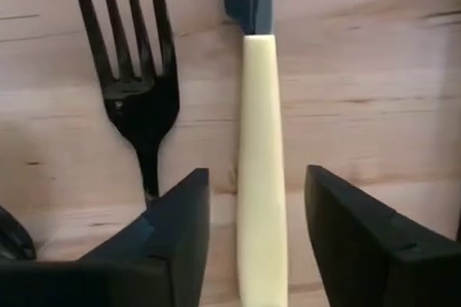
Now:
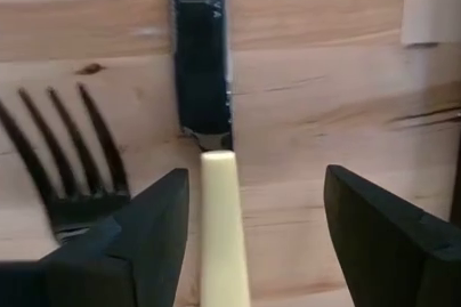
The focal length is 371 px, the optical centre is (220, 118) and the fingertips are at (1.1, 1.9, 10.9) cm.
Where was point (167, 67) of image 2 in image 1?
out of view
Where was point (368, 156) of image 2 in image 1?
[399, 53]
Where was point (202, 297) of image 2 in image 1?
[240, 195]
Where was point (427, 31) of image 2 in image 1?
out of view
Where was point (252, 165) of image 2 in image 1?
[290, 55]
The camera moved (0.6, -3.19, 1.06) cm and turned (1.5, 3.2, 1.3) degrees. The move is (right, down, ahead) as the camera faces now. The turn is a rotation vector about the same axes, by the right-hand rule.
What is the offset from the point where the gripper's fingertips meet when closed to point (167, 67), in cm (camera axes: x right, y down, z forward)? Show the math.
Match in image 1: out of view, so can't triangulate
Depth by eye: about 10.1 cm
Right of the camera = (x - centre x) * depth / focal length = (167 - 220) * 10.1 / 371 = -1.4 cm
Down from the camera = (y - centre y) * depth / focal length = (67 - 118) * 10.1 / 371 = -1.4 cm
From the fingertips = (right, down, depth) - fingertips = (-1.4, -1.4, 10.1) - (1.1, 1.9, 10.9) = (-2.5, -3.3, -0.8) cm
Between the fingers? no
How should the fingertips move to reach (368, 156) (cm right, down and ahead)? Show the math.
Match in image 1: (399, 53)
Lens distortion: small
With the camera's turn undone = (399, 53) rotated by (-1.5, -3.2, -1.3) degrees = (372, 61)
Disparity in y = 61 - 156 = -95 px
Pixels from centre = 61 - 118 = -57 px
Depth = (focal length * move down - pixels from centre * move ahead) / disparity = (371 * (-3.19) - (-57) * 1.06) / (-95) = (-1183.49 - (-60.42)) / (-95) = -1123.07 / (-95) = 11.8 cm
Right of the camera = (x - centre x) * depth / focal length = (368 - 220) * 11.8 / 371 = 4.7 cm
Down from the camera = (y - centre y) * depth / focal length = (156 - 118) * 11.8 / 371 = 1.2 cm
From the fingertips = (right, down, depth) - fingertips = (4.7, 1.2, 11.8) - (1.1, 1.9, 10.9) = (3.6, -0.7, 0.9) cm
Between the fingers? maybe
